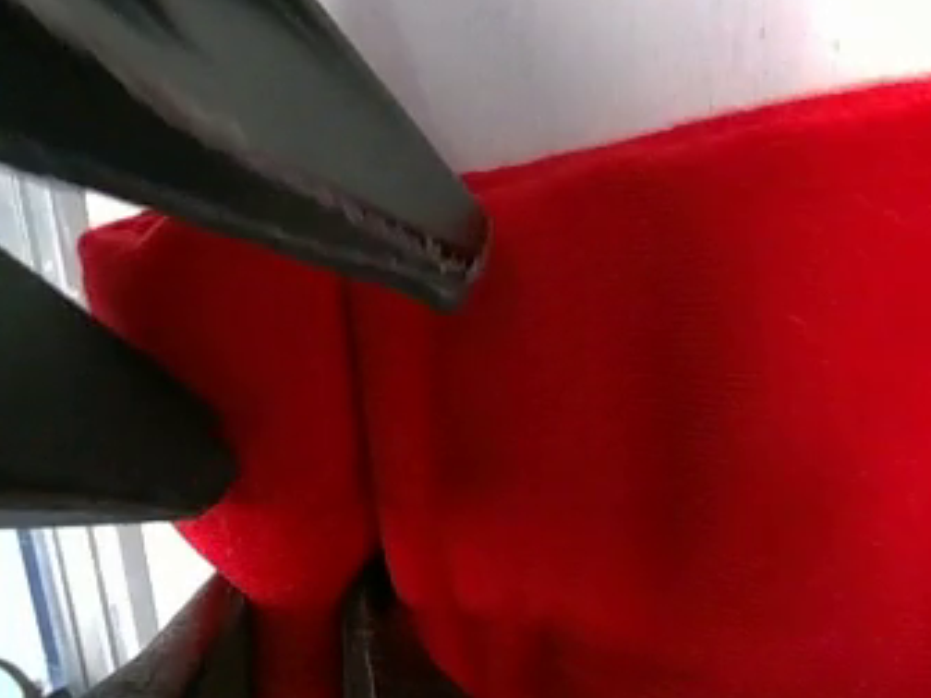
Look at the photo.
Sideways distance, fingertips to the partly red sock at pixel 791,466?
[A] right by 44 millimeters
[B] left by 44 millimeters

A

